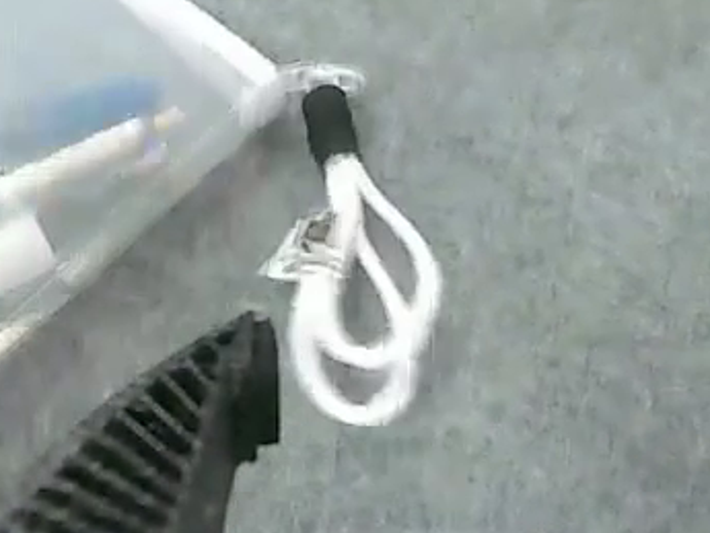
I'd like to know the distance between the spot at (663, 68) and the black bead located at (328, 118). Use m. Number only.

0.148

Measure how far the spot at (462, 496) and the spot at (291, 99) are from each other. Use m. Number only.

0.155

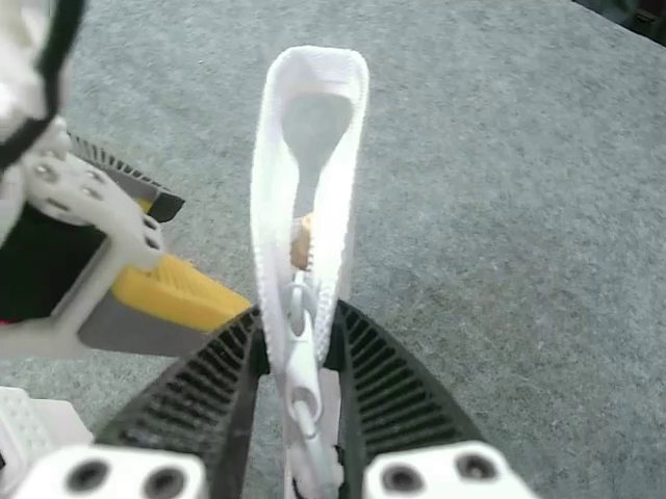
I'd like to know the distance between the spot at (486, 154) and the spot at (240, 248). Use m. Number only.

0.198

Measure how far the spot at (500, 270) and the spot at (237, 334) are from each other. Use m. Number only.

0.254

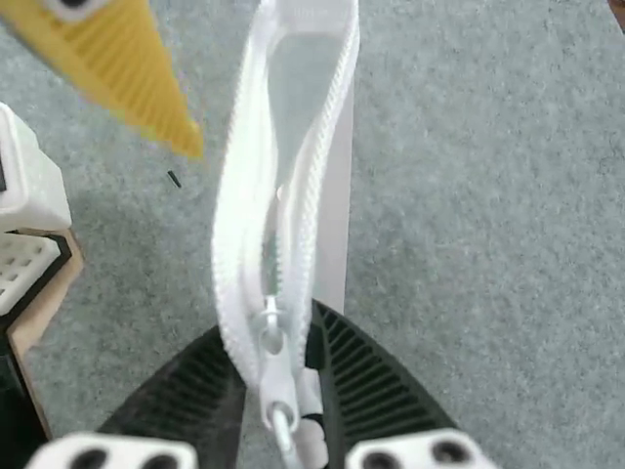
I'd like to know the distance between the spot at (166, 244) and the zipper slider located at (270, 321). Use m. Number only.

0.189

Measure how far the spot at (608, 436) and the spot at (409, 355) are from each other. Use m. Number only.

0.191

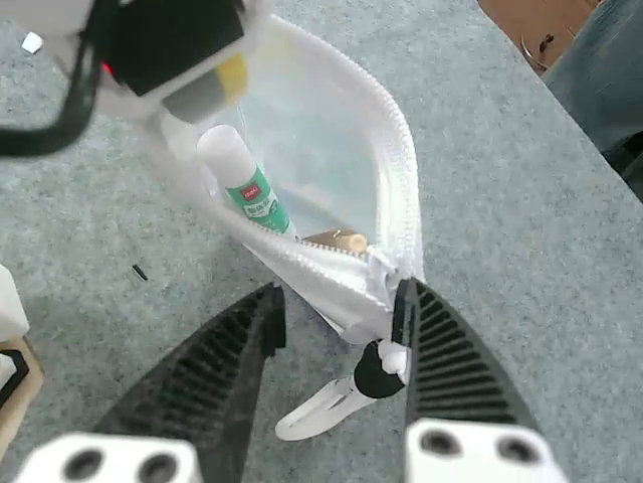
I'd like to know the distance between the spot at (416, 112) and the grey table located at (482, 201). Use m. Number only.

0.094

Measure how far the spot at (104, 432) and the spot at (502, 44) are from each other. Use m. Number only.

0.477

